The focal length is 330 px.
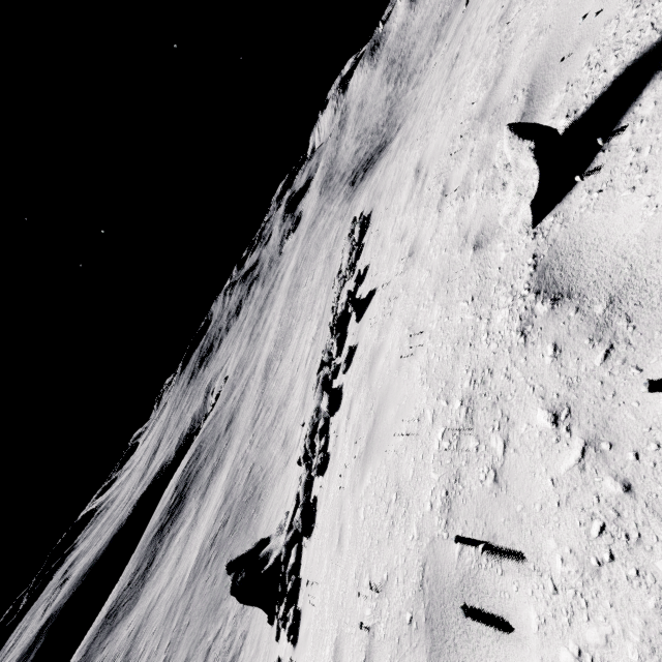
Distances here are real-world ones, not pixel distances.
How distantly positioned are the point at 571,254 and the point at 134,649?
47.7m

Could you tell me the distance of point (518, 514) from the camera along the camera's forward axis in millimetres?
1714

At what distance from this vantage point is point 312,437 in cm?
1041

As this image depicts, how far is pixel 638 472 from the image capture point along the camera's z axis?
4.09 feet

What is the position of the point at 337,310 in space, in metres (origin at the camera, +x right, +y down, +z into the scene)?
(0.35, -1.06, 17.39)

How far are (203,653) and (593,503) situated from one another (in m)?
26.2

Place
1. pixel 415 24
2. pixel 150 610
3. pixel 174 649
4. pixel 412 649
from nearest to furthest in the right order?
pixel 412 649, pixel 174 649, pixel 150 610, pixel 415 24

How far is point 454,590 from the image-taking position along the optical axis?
1.98 meters

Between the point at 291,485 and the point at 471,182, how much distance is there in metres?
17.6

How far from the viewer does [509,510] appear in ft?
5.85

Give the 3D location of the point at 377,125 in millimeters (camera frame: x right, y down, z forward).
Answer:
(9213, -41096, 66250)

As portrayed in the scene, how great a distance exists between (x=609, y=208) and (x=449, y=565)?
232cm

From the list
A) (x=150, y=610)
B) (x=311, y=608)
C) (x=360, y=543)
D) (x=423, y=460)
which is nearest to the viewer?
(x=423, y=460)

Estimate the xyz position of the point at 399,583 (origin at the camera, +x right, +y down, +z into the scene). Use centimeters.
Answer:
(54, 198, 259)

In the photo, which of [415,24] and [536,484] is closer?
[536,484]

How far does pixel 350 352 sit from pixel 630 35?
6.86 meters

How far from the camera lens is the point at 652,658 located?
3.39 feet

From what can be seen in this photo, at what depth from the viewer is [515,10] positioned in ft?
17.1

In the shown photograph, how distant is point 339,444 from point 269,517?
1599 centimetres

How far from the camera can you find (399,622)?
2.42 meters

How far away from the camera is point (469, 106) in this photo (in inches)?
221

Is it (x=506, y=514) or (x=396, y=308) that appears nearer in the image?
(x=506, y=514)

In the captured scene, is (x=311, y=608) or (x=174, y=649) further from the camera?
(x=174, y=649)
